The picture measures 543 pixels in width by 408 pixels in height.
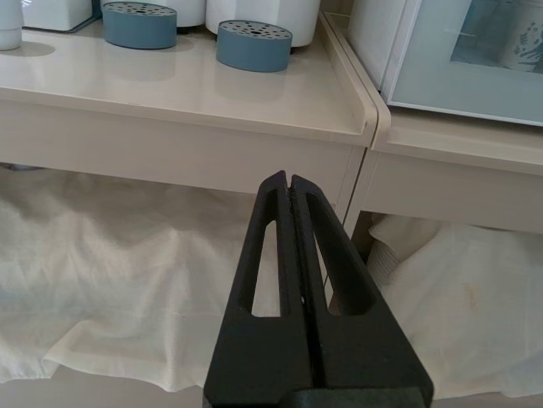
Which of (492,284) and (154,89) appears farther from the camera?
(492,284)

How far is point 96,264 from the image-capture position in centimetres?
74.6

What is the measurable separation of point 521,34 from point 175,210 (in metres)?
0.621

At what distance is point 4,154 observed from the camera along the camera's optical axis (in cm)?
52.3

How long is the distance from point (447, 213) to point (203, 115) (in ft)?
1.124

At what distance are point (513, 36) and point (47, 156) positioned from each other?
0.687 m

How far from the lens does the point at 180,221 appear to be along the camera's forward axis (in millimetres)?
757

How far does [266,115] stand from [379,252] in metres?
0.445

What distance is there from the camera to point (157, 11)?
2.307ft

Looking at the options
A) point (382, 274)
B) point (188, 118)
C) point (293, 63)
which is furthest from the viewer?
point (382, 274)

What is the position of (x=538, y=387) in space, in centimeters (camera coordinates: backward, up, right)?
(-84.5, -35.9, 52.1)

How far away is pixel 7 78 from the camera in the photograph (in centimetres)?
49.2

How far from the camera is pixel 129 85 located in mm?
535

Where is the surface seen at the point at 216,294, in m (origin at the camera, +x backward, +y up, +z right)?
(-0.770, -0.165, -0.103)

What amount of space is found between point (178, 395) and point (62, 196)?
1.442ft

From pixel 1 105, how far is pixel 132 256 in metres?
0.341

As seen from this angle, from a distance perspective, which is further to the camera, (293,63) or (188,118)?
(293,63)

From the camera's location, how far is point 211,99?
1.746ft

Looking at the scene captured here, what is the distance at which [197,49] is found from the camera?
70.9cm

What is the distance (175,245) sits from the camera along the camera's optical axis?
2.433 ft

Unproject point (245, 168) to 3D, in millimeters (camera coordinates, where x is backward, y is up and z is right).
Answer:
(-536, 45, -34)

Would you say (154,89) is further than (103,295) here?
No

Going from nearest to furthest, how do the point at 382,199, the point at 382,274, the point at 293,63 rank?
the point at 382,199 → the point at 293,63 → the point at 382,274
